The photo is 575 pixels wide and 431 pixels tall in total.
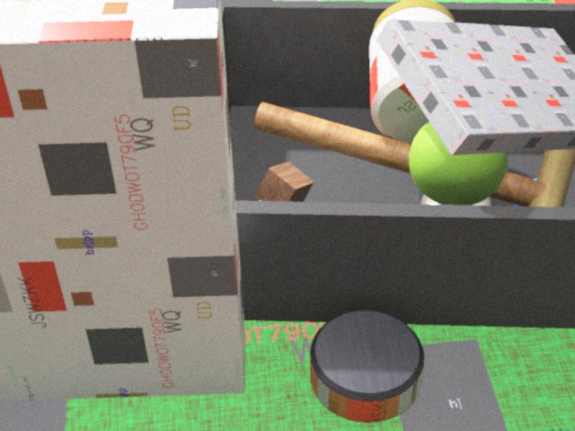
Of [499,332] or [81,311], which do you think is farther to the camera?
[499,332]

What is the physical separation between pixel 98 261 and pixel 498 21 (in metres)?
0.48

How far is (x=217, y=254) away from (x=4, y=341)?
17.5cm

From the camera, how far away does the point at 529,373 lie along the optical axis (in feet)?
2.34

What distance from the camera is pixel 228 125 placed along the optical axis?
1.913ft

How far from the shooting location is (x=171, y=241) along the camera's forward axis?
0.59 meters

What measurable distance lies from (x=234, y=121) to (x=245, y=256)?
273mm

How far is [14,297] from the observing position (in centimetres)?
62.3

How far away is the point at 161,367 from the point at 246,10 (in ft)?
1.23

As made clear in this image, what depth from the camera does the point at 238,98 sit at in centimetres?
95.8

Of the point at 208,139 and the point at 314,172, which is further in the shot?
the point at 314,172

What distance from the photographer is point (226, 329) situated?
2.137 ft

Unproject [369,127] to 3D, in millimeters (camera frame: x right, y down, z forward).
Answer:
(83, -89, 935)

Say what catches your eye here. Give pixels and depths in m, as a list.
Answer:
- can [366, 365]: 0.677 m
- box [487, 83]: 0.714 m

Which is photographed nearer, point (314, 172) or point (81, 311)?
point (81, 311)

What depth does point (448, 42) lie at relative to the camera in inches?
28.72

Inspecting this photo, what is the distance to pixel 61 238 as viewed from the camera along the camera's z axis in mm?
586

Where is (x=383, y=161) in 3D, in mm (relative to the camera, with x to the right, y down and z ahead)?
(82, -47, 799)
